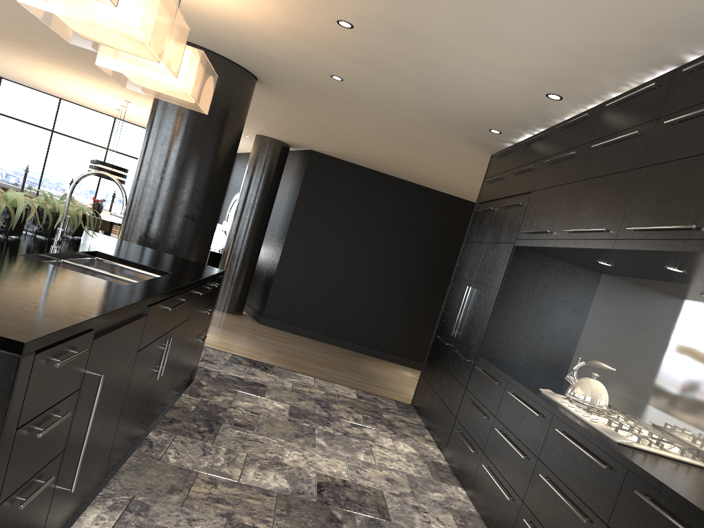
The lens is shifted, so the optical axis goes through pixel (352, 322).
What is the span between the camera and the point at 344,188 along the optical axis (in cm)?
913

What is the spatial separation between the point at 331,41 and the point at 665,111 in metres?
2.15

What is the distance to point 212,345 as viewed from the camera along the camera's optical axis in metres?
6.86

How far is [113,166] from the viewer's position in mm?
9852

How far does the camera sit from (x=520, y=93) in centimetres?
384

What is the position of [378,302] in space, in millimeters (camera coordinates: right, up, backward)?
(410, 299, -9392)

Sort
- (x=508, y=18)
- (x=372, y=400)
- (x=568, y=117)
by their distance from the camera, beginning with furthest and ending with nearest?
1. (x=372, y=400)
2. (x=568, y=117)
3. (x=508, y=18)

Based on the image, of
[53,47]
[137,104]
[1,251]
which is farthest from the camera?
[137,104]

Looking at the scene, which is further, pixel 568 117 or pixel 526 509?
pixel 568 117

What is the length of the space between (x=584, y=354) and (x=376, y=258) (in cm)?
529

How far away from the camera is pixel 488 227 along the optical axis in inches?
201

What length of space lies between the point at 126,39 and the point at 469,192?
6422mm

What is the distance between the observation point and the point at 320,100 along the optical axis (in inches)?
225

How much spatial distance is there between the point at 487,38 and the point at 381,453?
262 cm

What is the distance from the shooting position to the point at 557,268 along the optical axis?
172 inches

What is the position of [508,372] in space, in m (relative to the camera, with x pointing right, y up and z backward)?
(0.99, -0.32, -3.84)

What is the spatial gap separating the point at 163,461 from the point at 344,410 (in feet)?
7.10

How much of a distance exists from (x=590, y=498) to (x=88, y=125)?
1342 cm

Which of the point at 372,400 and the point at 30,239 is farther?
the point at 372,400

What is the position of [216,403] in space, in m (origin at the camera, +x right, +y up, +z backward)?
(-0.92, -0.56, -4.12)

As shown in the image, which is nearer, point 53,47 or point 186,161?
point 186,161

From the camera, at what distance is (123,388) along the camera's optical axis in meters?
2.39

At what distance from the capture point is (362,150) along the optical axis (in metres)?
7.73
